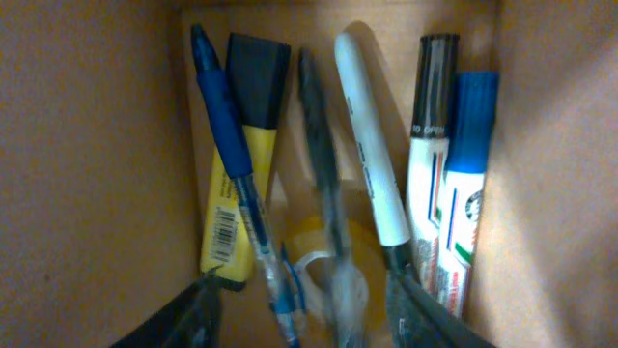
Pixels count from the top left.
Question: Tell me whether the jaws would still fall short of the blue marker at pixel (224, 117) once pushed 8.9 centimetres along their axis.
Answer: Nope.

Question: How far must I push the gripper forward so the fingertips line up with the yellow highlighter at pixel (258, 56)? (in centimetres) Roughly is fine. Spell it out.
Answer: Six centimetres.

Question: how much to move the arm left or right and up or down so it lines up with the yellow highlighter at pixel (258, 56)
(in centimetres) Roughly is fine. Spell it out.
Answer: Left: two centimetres, up: six centimetres.

Question: Looking at the image, does the blue marker at pixel (224, 117) sit to the right of the end effector?
Answer: Nope.

